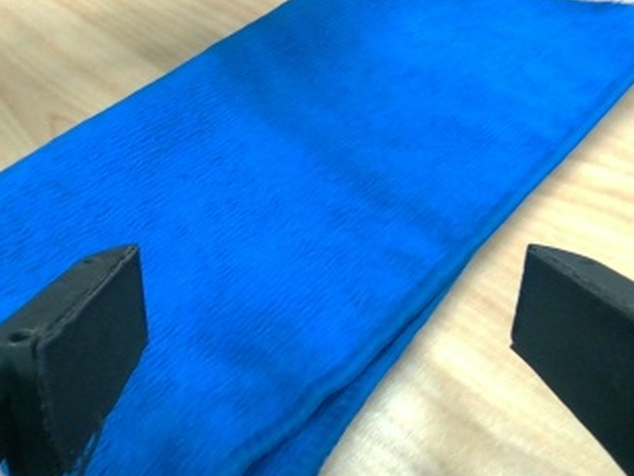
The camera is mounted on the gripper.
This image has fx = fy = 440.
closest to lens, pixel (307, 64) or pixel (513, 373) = pixel (513, 373)
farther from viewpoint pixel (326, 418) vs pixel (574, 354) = pixel (326, 418)
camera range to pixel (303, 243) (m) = 0.150
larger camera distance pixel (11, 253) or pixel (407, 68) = pixel (407, 68)
